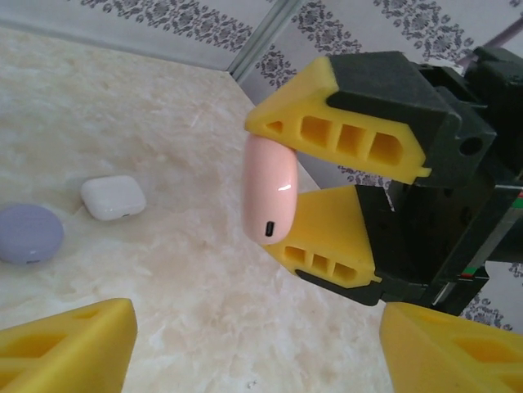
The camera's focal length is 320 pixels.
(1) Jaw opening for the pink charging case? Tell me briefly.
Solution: Around 2.0 cm across.
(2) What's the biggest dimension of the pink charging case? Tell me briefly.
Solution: It's 4.0 cm long.
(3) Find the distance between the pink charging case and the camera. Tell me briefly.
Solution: I'd estimate 11.6 cm.
